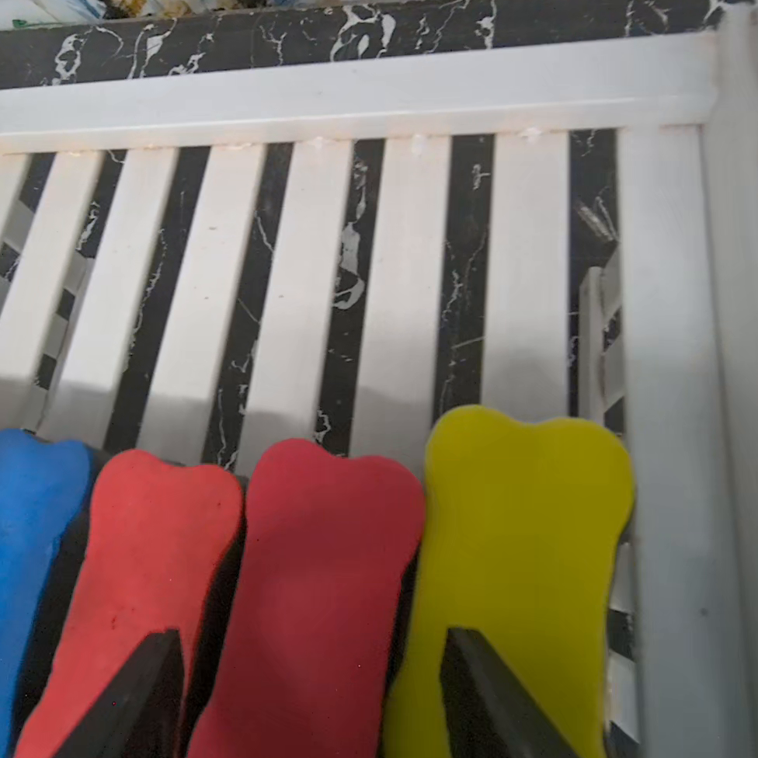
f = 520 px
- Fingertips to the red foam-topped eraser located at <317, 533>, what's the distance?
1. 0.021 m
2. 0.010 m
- 1
